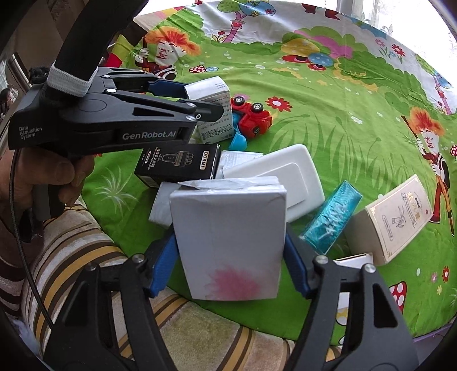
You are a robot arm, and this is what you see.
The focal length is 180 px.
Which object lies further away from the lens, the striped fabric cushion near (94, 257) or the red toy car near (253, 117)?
the red toy car
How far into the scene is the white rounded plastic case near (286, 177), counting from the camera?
14 centimetres
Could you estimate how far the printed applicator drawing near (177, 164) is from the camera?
16 centimetres
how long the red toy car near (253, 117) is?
6 centimetres
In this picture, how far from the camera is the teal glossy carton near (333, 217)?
12 centimetres
